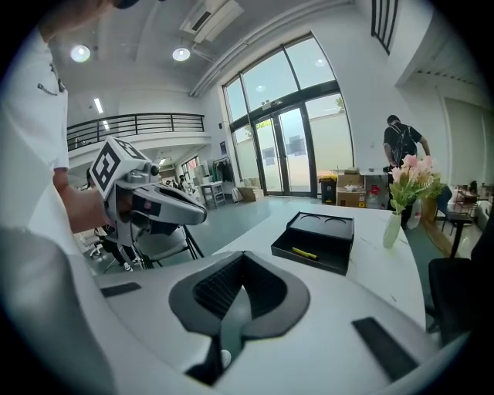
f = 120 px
Input: i need the depth for pixel x=145, y=200
Output: I'd estimate 12 centimetres.
Input: depth of pixel x=250, y=97
Output: 308 centimetres from the camera.
Input: camera to pixel x=291, y=109 distance pls
Output: Approximately 253 centimetres.
Input: Depth to pixel x=158, y=226, please.
Output: 17 centimetres from the camera.
Input: Checking: how far is pixel x=217, y=98 from my camera right now?
Output: About 355 centimetres.
